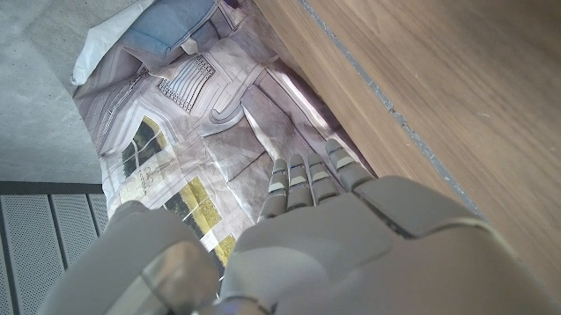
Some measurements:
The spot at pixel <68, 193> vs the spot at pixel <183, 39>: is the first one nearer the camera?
no
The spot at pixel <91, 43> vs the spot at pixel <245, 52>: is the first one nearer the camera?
no
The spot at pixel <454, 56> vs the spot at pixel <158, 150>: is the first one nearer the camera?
yes
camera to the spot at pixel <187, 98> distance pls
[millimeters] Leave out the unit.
670
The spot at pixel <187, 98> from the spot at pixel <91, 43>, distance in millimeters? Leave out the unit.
439
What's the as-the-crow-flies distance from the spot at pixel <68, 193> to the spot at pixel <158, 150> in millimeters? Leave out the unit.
1119
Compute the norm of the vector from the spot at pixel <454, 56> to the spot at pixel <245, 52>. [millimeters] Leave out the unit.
573
